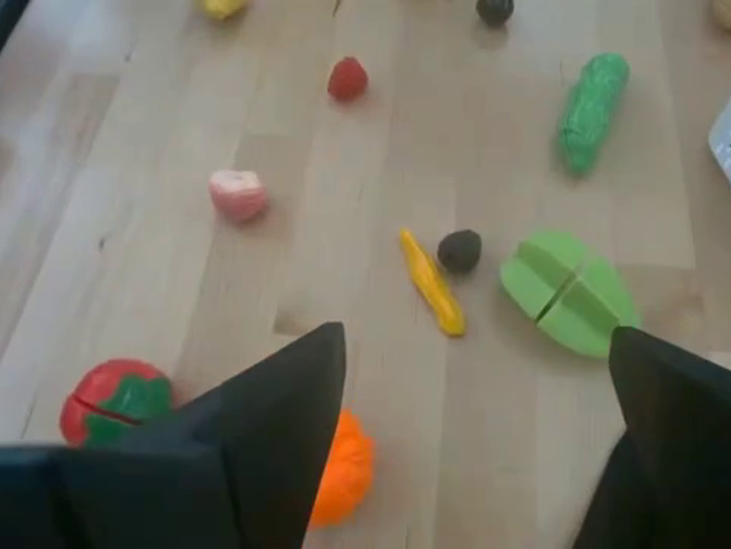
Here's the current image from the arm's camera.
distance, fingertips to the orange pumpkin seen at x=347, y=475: 0.13 m
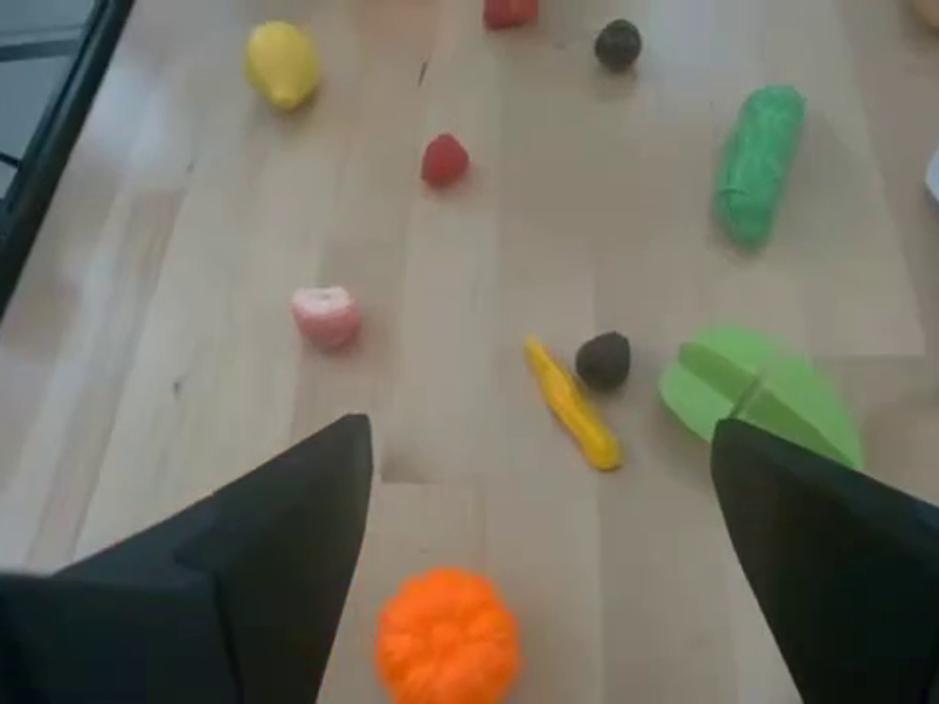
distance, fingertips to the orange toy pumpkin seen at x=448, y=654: 0.13 m
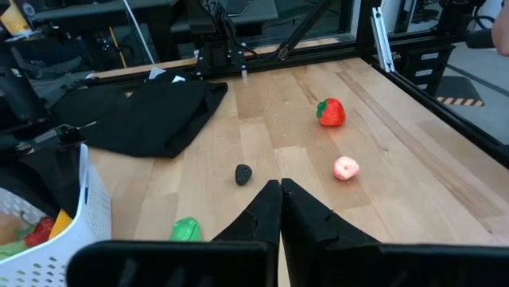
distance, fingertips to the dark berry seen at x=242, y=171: 0.24 m
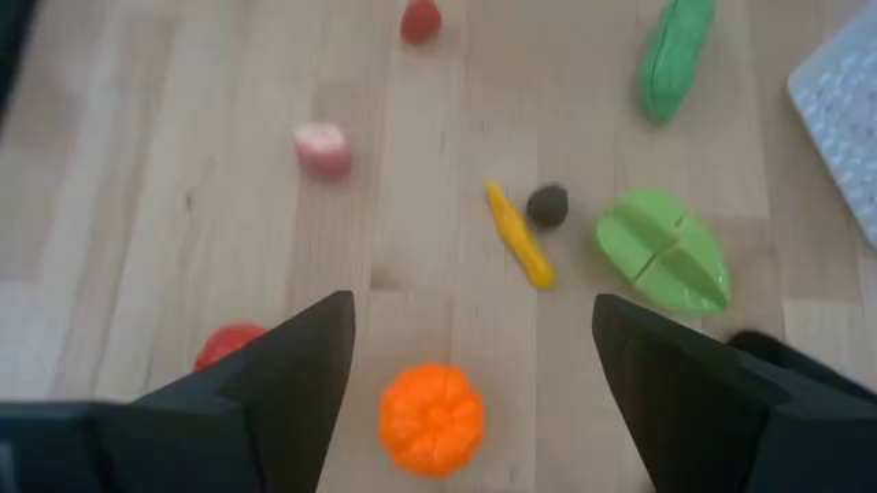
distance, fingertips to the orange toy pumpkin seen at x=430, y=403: 0.11 m
